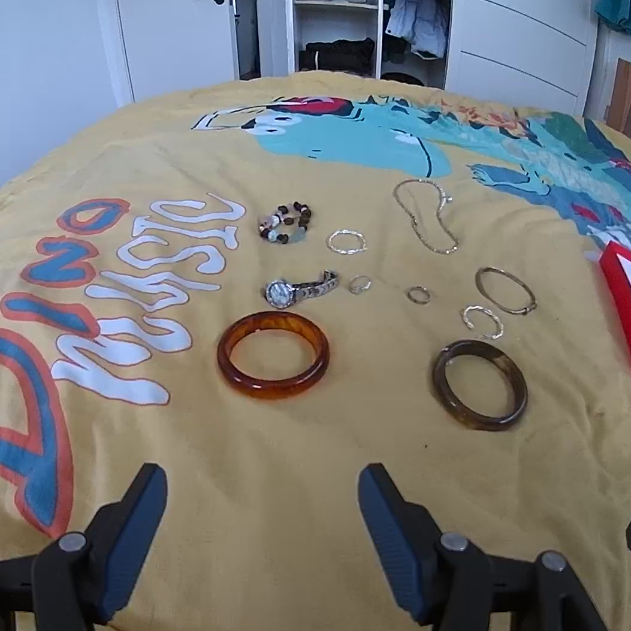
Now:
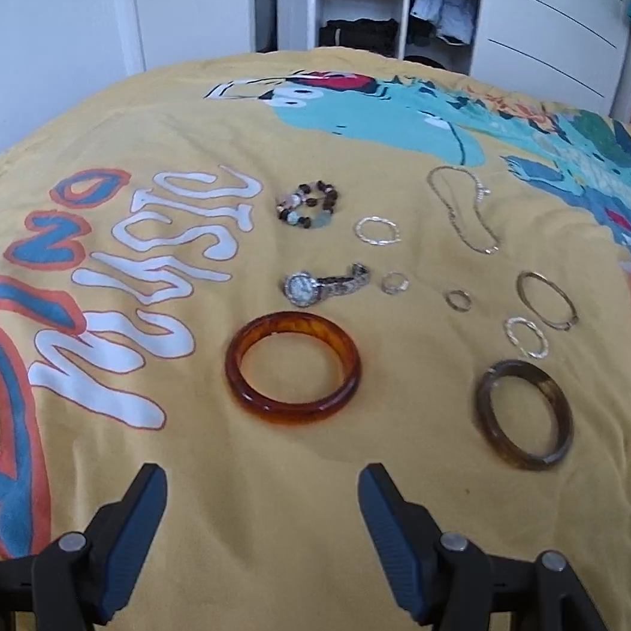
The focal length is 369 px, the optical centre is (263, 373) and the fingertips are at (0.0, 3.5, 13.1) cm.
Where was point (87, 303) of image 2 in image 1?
[100, 312]
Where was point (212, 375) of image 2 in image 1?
[207, 364]
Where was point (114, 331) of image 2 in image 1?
[124, 332]
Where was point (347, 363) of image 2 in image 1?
[318, 348]
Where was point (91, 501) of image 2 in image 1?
[109, 468]
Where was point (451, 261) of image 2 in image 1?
[412, 263]
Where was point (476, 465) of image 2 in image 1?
[433, 426]
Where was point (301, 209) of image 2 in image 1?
[279, 228]
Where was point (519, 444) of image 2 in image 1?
[475, 409]
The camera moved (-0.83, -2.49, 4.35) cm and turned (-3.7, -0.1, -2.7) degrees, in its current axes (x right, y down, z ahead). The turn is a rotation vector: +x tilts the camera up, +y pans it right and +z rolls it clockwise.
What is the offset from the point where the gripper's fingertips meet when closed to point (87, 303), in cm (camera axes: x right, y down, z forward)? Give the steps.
Same point in image 1: (100, 312)
Lens distortion: significant, but it mostly cancels in the depth
Corrected for the turn = (100, 312) rotated by (3.7, 0.1, 2.7) degrees = (102, 280)
Disparity in y = 280 - 303 = -23 px
Pixels from centre = 280 - 373 = -93 px
Depth = (focal length * move down - pixels from centre * move ahead) / disparity = (369 * (-2.49) - (-93) * 4.35) / (-23) = (-918.81 - (-404.55)) / (-23) = -514.26 / (-23) = 22.4 cm
Right of the camera: about -11.8 cm
Down from the camera: about -4.6 cm
From the fingertips = (right, down, depth) - fingertips = (-11.8, -4.6, 22.4) - (0.0, 3.5, 13.1) = (-11.8, -8.1, 9.3) cm
Would closing now pinch that exact spot? no
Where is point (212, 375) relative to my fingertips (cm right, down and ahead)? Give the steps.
Same point in image 1: (207, 364)
Lens distortion: small
Corrected for the turn = (207, 364) rotated by (3.7, 0.1, 2.7) degrees = (208, 337)
Disparity in y = 337 - 375 = -38 px
Pixels from centre = 337 - 373 = -36 px
Depth = (focal length * move down - pixels from centre * move ahead) / disparity = (369 * (-2.49) - (-36) * 4.35) / (-38) = (-918.81 - (-156.6)) / (-38) = -762.21 / (-38) = 20.1 cm
Right of the camera = (x - centre x) * depth / focal length = (212 - 263) * 20.1 / 369 = -2.8 cm
Down from the camera = (y - centre y) * depth / focal length = (375 - 373) * 20.1 / 369 = 0.1 cm
From the fingertips = (right, down, depth) - fingertips = (-2.8, 0.1, 20.1) - (0.0, 3.5, 13.1) = (-2.8, -3.4, 7.0) cm
Would closing now pinch that exact spot? no
